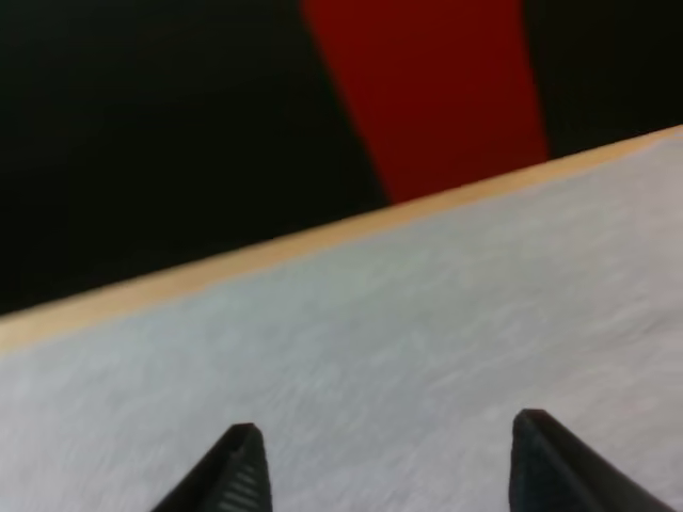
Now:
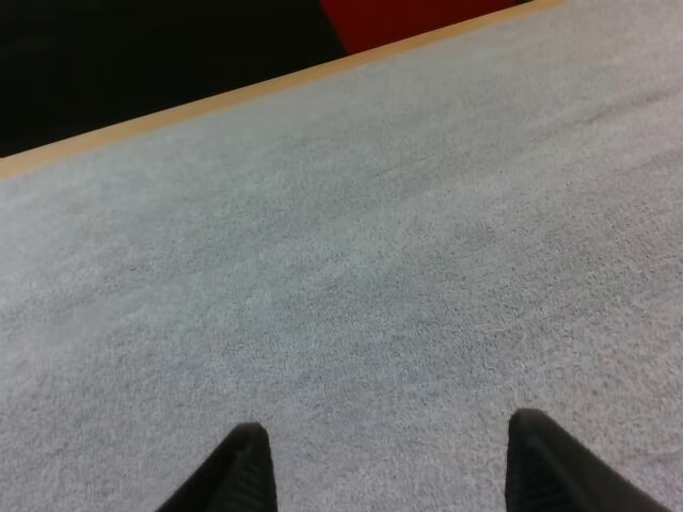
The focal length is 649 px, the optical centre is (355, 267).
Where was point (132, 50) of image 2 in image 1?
[158, 162]
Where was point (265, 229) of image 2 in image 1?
[324, 444]
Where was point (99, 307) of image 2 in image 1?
out of view
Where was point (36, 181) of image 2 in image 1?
[73, 352]
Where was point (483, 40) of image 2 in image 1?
[529, 205]
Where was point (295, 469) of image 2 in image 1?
out of view
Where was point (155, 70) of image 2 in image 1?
[179, 180]
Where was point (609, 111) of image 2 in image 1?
[667, 318]
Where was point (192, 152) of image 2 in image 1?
[239, 326]
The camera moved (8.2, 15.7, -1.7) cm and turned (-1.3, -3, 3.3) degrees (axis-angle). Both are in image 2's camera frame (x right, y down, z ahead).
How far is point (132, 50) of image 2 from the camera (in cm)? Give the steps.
Same point in image 1: (158, 162)
Lens distortion: small
Corrected for the turn = (158, 162) rotated by (1.3, 3, -3.3) degrees = (188, 159)
Shift in y = 159 - 50 = 109 px
Pixels from centre = 159 - 267 = -108 px
Depth = (focal length × move down - pixels from centre × move ahead) / shift = (649 × 15.7 - (-108) × (-1.7)) / 109 = (10189.3 - 183.6) / 109 = 10005.7 / 109 = 91.8 cm
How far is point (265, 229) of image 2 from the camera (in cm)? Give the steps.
Same point in image 1: (324, 444)
Lens distortion: small
Corrected for the turn = (324, 444) rotated by (1.3, 3, -3.3) degrees = (368, 429)
Shift in y = 429 - 229 = 200 px
Pixels from centre = 429 - 267 = 162 px
Depth = (focal length × move down - pixels from centre × move ahead) / shift = (649 × 15.7 - 162 × (-1.7)) / 200 = (10189.3 - (-275.4)) / 200 = 10464.7 / 200 = 52.3 cm
